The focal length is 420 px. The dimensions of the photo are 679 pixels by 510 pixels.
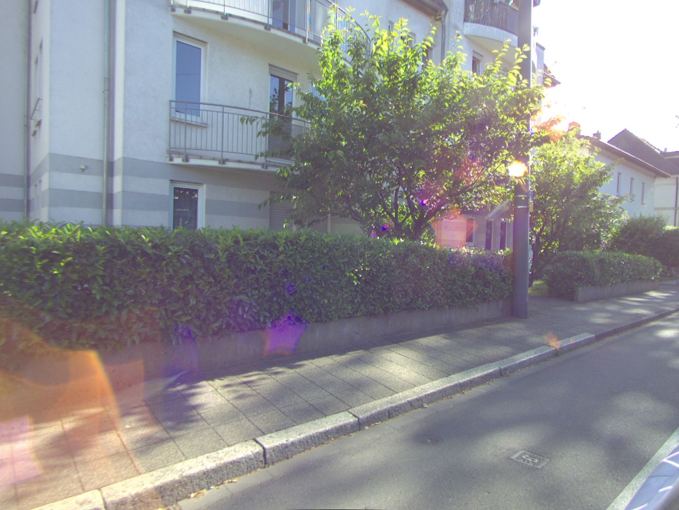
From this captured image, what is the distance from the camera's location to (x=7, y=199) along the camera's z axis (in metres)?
10.7

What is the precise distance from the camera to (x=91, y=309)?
142 inches

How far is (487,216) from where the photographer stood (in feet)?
51.0

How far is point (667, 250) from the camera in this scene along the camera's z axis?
19.3 meters

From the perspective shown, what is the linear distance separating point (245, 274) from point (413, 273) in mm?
2793

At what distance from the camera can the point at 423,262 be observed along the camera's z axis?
6.36 metres

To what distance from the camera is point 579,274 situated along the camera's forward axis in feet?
36.0

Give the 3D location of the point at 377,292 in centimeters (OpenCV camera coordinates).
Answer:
(53, 50, 580)

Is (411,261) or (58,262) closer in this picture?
(58,262)

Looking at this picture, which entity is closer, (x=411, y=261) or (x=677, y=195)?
(x=411, y=261)

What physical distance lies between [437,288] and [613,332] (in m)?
3.66

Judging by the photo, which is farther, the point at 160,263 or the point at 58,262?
the point at 160,263

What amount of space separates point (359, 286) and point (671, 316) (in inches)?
326

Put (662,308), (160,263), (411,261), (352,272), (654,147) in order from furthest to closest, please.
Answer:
(654,147) → (662,308) → (411,261) → (352,272) → (160,263)

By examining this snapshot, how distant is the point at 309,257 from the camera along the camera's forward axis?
498 centimetres

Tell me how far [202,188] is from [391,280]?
483 centimetres

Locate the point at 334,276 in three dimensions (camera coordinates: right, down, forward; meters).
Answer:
(-0.06, 0.26, 5.25)

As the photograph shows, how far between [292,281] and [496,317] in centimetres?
471

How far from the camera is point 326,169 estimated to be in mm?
7113

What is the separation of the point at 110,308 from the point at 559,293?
11.1m

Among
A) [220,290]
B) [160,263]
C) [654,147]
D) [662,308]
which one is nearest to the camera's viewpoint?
[160,263]

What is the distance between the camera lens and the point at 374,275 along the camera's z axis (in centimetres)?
569

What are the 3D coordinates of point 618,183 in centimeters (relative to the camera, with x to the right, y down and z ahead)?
(1756, -434, 2657)
